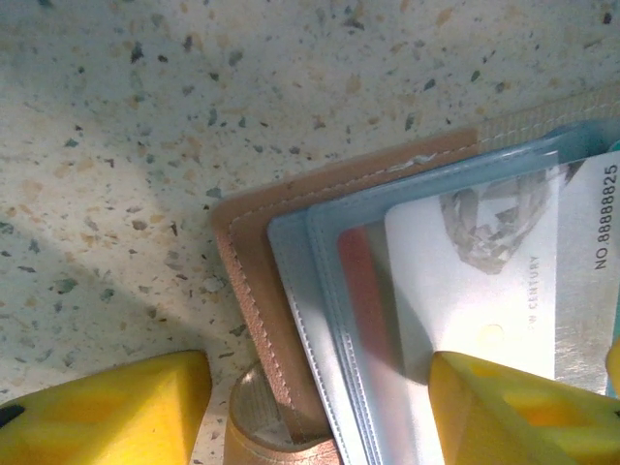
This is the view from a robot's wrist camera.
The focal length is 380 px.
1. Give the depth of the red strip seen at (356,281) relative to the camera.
It's about 8.1cm away.
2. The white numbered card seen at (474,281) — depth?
8.4cm.
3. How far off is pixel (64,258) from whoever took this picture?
Around 7.6cm.
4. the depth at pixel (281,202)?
About 7.6cm.
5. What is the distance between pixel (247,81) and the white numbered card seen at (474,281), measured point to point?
I'd say 6.4cm.
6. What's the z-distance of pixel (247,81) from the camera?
The depth is 7.0cm.
